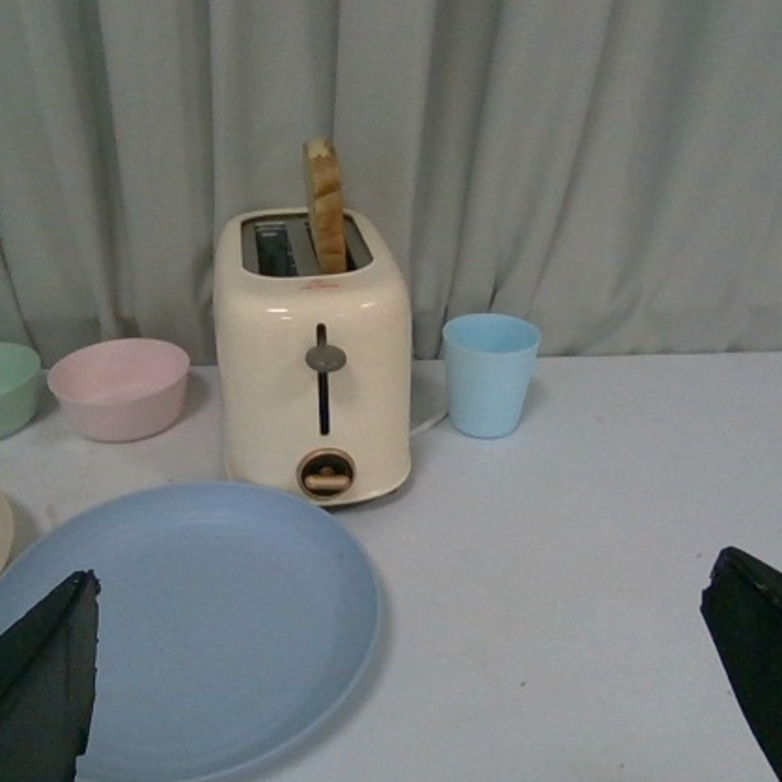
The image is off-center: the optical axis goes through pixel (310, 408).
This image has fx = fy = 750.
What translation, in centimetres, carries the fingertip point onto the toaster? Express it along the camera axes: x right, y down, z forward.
[-0.7, -6.2, 35.6]
